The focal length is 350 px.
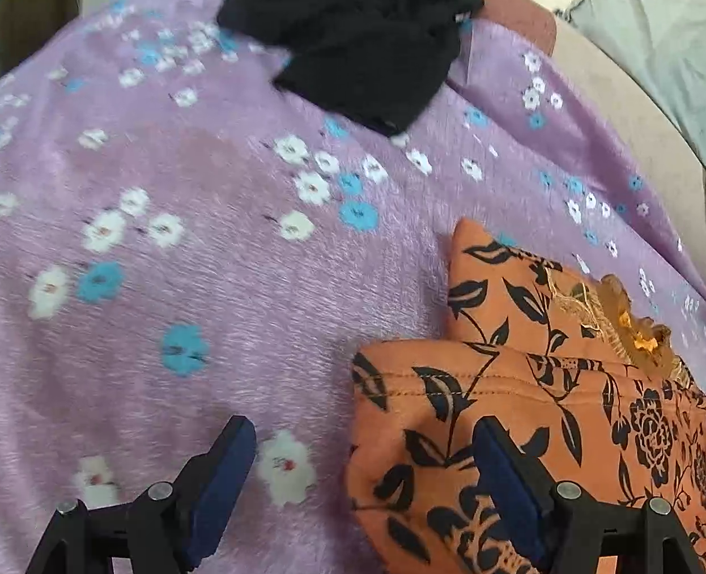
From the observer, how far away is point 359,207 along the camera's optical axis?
191mm

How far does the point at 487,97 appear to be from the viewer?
14.15 inches

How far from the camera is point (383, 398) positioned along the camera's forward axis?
0.114 meters

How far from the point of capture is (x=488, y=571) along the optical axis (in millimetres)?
77

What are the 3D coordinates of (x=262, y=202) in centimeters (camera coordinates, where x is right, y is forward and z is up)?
(-4.6, 16.9, 4.3)

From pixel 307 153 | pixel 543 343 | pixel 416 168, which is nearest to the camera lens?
pixel 543 343

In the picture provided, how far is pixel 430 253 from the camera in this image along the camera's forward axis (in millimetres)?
191

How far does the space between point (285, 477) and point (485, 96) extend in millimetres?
435

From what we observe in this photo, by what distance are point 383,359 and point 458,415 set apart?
34 mm

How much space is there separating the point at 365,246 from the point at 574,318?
14.0cm

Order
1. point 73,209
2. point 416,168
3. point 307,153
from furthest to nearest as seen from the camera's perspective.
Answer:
point 416,168, point 307,153, point 73,209

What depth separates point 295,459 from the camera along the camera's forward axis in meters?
0.109

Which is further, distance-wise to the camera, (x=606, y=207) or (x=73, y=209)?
(x=606, y=207)

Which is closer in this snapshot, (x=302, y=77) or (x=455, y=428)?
(x=455, y=428)

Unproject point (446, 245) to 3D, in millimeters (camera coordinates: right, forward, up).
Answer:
(55, 200, 25)

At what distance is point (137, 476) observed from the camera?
86mm

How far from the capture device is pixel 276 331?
0.134 metres

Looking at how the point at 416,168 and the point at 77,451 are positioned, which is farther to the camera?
the point at 416,168

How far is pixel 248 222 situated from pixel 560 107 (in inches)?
16.58

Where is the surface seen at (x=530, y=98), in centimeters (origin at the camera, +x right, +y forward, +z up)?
(22.0, 35.4, 24.6)

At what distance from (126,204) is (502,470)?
0.622ft

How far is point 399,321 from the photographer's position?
158mm

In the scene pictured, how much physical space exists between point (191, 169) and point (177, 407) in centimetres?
12.6
